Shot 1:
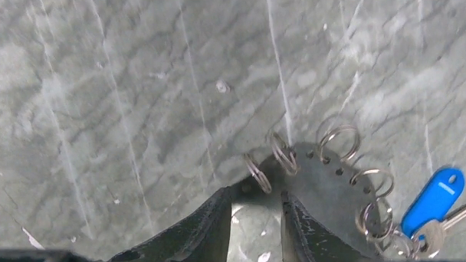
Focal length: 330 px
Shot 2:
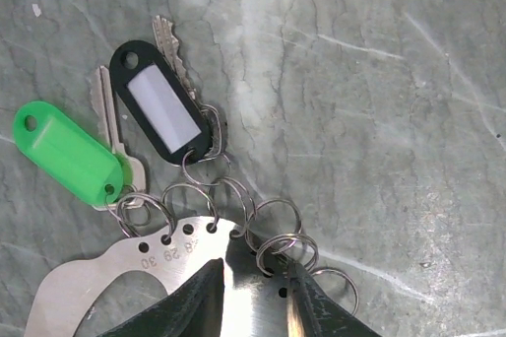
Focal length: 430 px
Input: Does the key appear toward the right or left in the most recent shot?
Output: left
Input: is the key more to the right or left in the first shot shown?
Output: right
